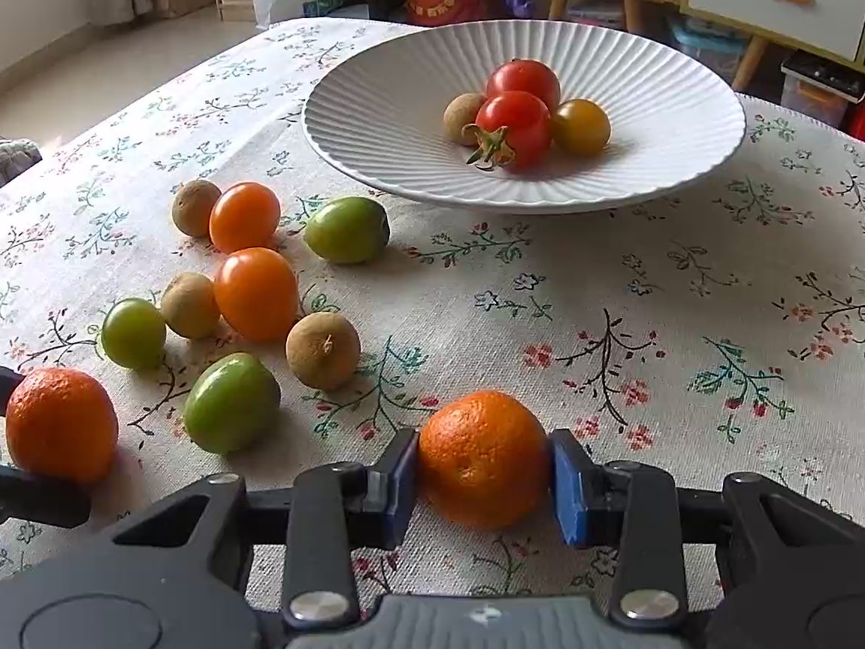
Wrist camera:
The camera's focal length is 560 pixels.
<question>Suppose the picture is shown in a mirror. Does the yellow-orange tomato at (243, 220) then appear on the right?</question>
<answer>Yes.</answer>
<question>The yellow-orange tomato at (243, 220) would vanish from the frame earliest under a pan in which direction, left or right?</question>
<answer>Right.</answer>
